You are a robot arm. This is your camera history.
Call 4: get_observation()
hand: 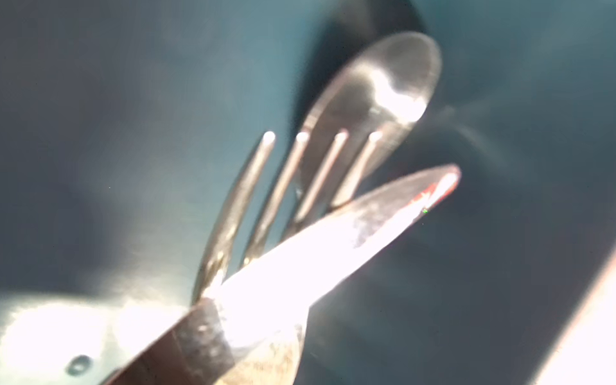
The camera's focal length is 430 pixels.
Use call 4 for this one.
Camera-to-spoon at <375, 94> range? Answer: About 12.0 centimetres
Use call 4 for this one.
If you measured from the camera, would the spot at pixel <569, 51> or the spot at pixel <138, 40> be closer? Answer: The spot at pixel <138, 40>
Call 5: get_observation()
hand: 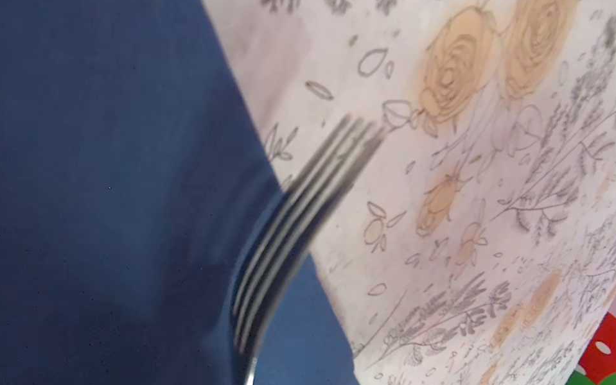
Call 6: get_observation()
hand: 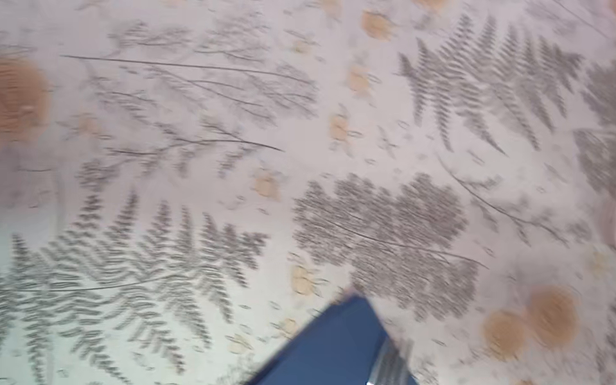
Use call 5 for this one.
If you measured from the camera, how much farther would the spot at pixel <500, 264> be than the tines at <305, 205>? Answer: About 10.8 centimetres
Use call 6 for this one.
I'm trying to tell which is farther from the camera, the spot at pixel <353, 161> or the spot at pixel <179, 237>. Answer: The spot at pixel <353, 161>
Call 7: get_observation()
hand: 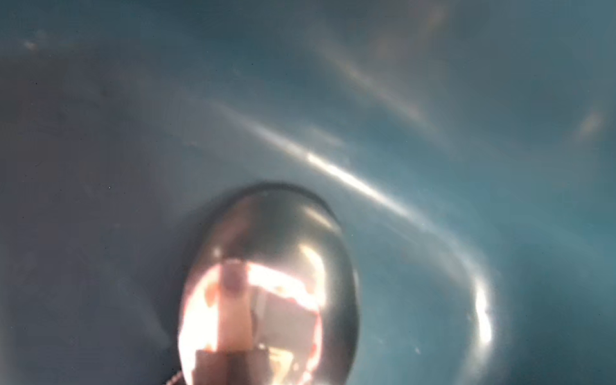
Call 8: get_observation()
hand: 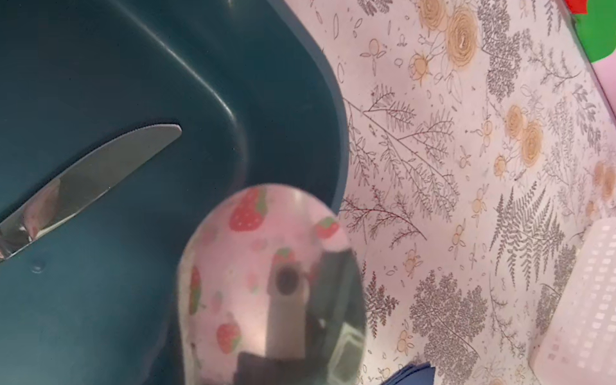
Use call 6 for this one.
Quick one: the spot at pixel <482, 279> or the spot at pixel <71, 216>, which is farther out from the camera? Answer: The spot at pixel <482, 279>
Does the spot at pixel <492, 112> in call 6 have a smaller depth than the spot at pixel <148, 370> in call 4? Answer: No
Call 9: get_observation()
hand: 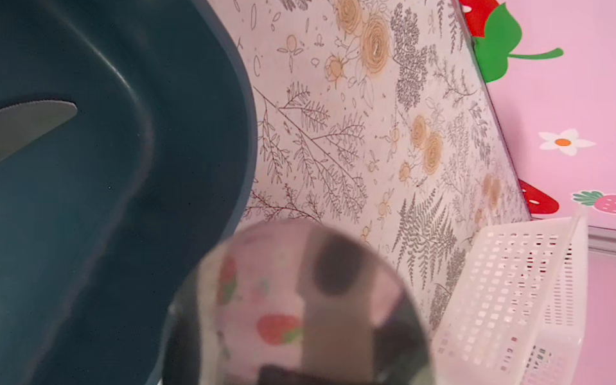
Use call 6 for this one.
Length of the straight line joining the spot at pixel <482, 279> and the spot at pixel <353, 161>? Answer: About 11.4 centimetres
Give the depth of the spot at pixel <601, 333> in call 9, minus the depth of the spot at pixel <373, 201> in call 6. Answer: 48.8 centimetres
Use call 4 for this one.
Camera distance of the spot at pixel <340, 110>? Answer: About 11.8 centimetres
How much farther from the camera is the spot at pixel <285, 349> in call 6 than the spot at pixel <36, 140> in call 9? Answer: 8.0 centimetres
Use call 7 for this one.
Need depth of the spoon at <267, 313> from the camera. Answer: About 8.3 centimetres
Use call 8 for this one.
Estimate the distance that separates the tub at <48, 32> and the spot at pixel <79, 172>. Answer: About 5.2 centimetres
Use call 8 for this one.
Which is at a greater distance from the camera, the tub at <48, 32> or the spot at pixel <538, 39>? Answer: The spot at pixel <538, 39>
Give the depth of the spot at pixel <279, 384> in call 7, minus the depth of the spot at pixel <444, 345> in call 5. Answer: -11.1 centimetres
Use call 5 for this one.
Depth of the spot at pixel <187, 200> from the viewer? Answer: About 7.3 centimetres
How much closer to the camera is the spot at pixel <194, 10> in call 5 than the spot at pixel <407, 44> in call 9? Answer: 33.1 centimetres
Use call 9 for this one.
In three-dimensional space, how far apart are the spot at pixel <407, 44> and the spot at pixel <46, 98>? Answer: About 30.6 centimetres
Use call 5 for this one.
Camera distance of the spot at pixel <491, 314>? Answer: About 22.3 centimetres
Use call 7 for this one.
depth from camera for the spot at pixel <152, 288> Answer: About 7.5 centimetres
